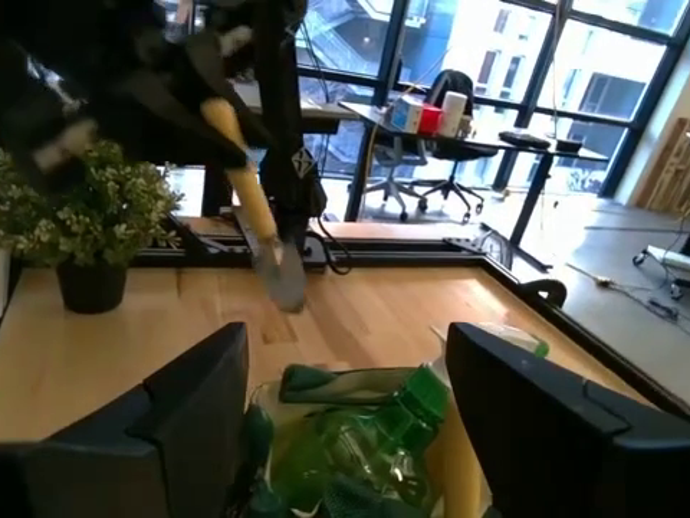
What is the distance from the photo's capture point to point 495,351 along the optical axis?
8.9 centimetres

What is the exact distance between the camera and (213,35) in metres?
0.273

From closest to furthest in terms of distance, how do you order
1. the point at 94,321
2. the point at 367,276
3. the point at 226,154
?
the point at 226,154, the point at 94,321, the point at 367,276

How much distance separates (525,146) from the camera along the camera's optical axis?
2.802 m

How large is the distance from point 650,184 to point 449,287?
519.3 centimetres

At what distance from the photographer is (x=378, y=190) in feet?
12.266

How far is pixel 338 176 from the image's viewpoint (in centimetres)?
337.4

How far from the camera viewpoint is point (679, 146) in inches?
187.90

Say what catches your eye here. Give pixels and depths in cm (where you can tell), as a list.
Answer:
- metal blade (283,276)
- dark pot (92,288): 48.9 cm
- bag (329,386): 27.3 cm
- wooden-handled trowel (253,202): 27.9 cm

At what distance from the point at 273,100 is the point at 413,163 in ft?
10.283

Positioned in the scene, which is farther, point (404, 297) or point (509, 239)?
point (509, 239)

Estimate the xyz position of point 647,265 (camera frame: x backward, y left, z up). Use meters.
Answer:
(-3.721, -2.312, -0.050)

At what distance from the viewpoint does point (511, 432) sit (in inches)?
3.21

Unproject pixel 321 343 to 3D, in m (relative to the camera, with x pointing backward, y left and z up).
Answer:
(-0.556, 0.029, -0.100)

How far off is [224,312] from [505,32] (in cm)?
428.1

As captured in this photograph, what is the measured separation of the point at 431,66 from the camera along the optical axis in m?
3.949

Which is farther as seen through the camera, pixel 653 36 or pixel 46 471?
pixel 653 36

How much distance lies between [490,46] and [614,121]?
1.769m
